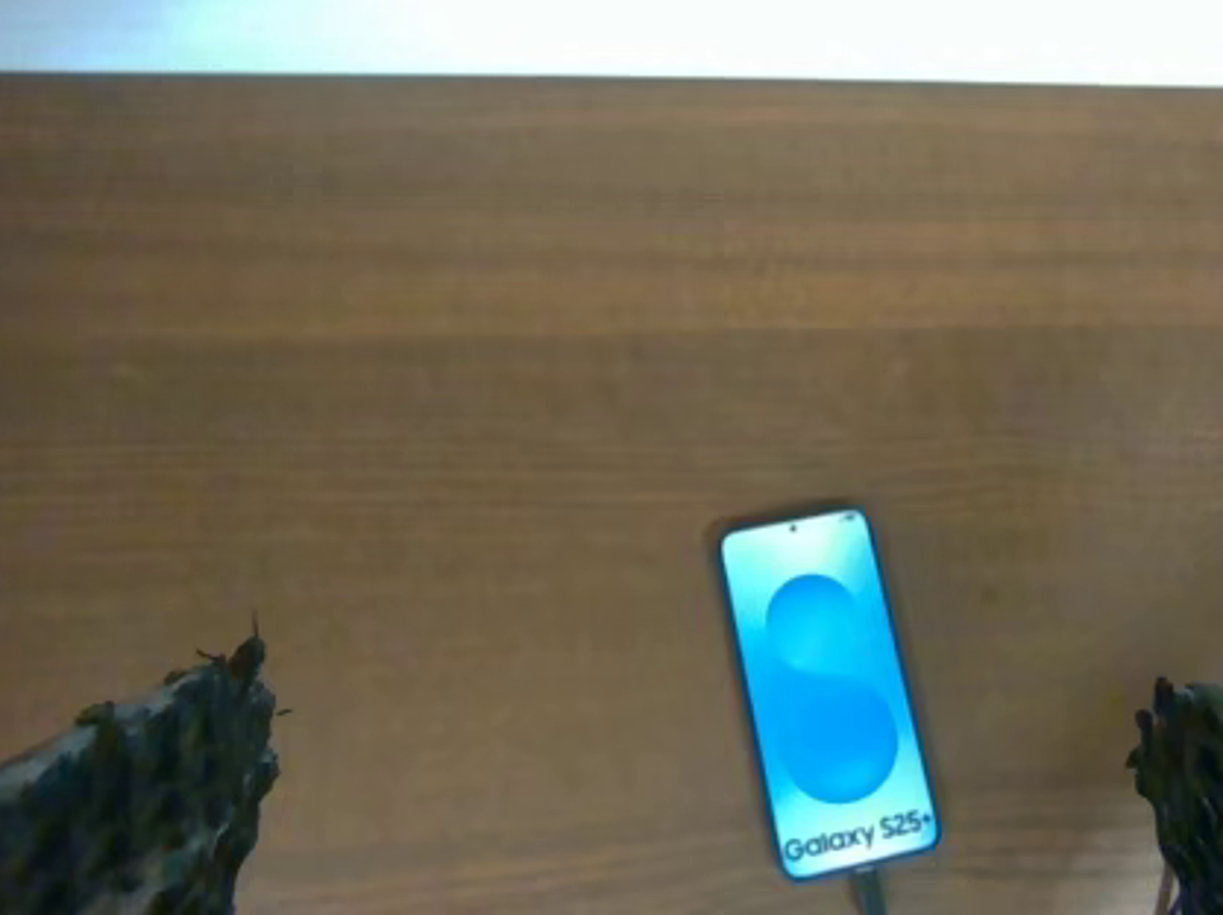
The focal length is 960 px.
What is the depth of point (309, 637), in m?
0.436
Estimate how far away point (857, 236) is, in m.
0.517
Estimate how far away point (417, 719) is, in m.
0.431
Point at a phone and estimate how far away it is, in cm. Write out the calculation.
Location: (819, 649)
Endpoints: (750, 707), (905, 675)
Span in the image = sqrt((905 - 750)^2 + (707 - 675)^2) = 158 px
Physical span: about 7.5 cm
Distance from the camera = focal length * physical span / span in the image = 960 * 7.5 / 158 = 45.6 cm
